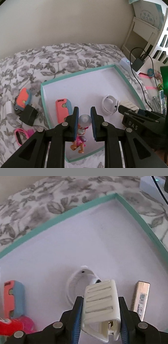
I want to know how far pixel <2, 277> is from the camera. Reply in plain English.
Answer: Depth: 9.4 inches.
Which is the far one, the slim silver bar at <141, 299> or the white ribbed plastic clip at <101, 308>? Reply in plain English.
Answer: The slim silver bar is deeper.
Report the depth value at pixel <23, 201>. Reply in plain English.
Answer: Its depth is about 13.4 inches.
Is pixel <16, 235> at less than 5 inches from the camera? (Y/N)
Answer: N
